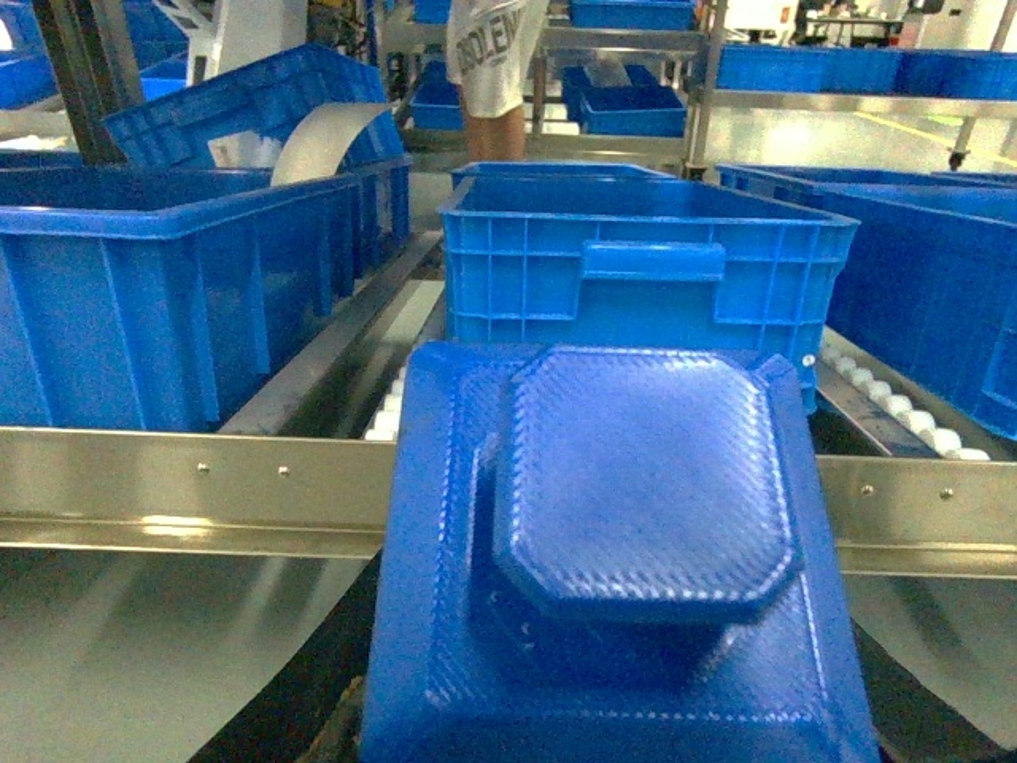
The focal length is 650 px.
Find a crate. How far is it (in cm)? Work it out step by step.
Location: (636, 286)
Opposite edges: (446, 234), (825, 310)
Size in pixels = √((825 − 446)² + (310 − 234)²) = 387 px
Real size ≈ 30.2 cm
Depth = focal length × real size ÷ size in pixels = 650 × 30.2 ÷ 387 = 50.7 cm
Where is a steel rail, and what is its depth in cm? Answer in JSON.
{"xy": [193, 485], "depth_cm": 46.6}
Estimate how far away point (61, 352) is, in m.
0.433
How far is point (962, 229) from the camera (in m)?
0.556
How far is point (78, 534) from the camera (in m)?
0.478
